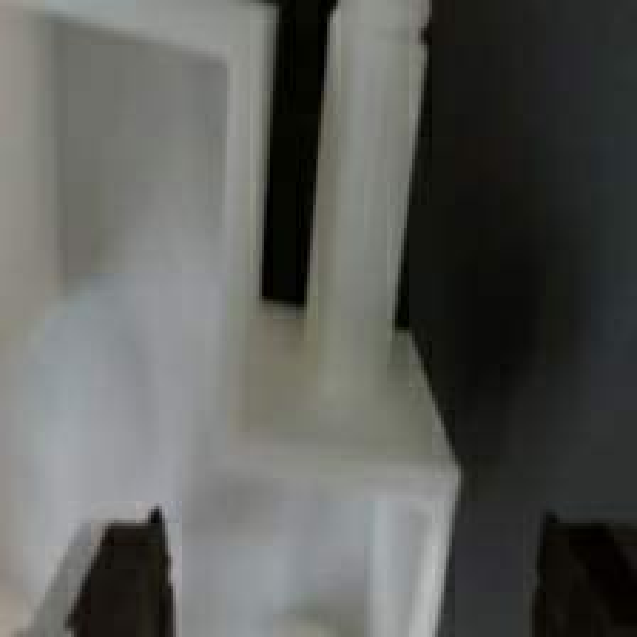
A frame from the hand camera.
How far back from the lens is pixel column 115, row 35? I'd estimate 7.4 cm.
Give the depth of the slim white post near column 356, row 172 relative to the camera. 6.1 cm.
How far away from the viewer does pixel column 501, row 95 sit? It's 8.2 cm away.
Guess how far pixel column 27, row 189 is from the lens. Around 7.0 cm.
Not the pixel distance, the real one: how far is the slim white post near column 356, row 172 from pixel column 27, row 189? Somewhere around 5.2 cm.
Tell me how far it is between pixel column 61, row 118 and pixel column 501, row 95. Around 7.7 cm, point to point.
Depth reading at pixel column 61, row 118? About 7.6 cm.
